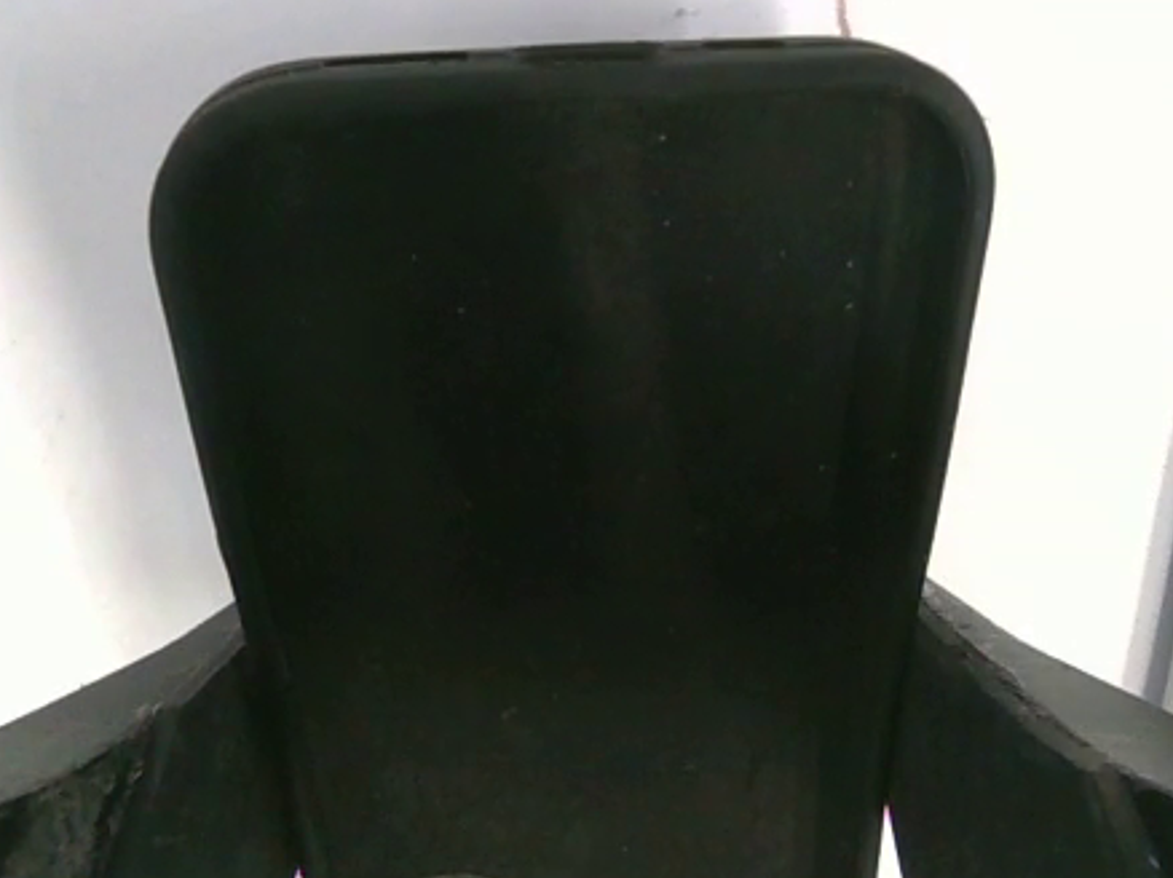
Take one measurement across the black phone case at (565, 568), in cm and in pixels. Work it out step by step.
Actual size ≈ 7.2 cm
Edge pixels: (234, 579), (925, 557)
Size in pixels = √((925 − 234)² + (579 − 557)²) = 691 px
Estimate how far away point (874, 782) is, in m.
0.125
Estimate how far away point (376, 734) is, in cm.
11.6
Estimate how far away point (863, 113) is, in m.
0.091
